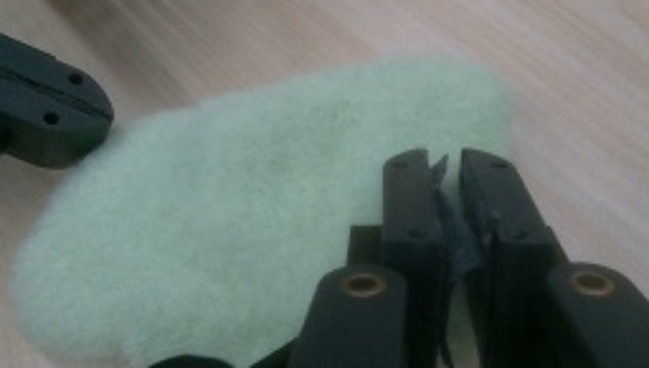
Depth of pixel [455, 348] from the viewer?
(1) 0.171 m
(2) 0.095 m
2

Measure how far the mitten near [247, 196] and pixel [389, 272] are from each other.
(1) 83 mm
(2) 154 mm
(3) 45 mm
3

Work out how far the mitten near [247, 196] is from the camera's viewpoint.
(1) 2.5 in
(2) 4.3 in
2

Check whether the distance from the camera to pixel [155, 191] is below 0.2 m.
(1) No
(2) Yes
2

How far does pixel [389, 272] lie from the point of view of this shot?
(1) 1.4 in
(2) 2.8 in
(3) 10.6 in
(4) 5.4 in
2

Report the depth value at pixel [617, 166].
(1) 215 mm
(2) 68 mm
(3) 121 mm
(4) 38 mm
3

